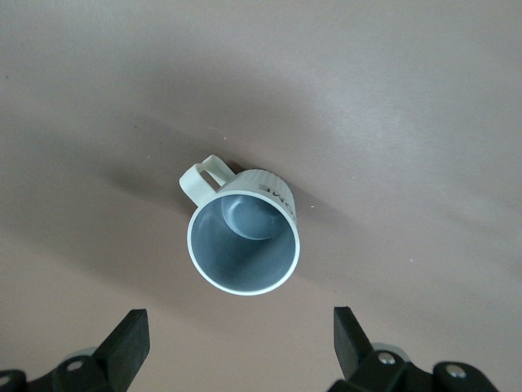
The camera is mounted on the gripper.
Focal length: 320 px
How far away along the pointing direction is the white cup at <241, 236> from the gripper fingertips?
About 0.163 metres, forward only.

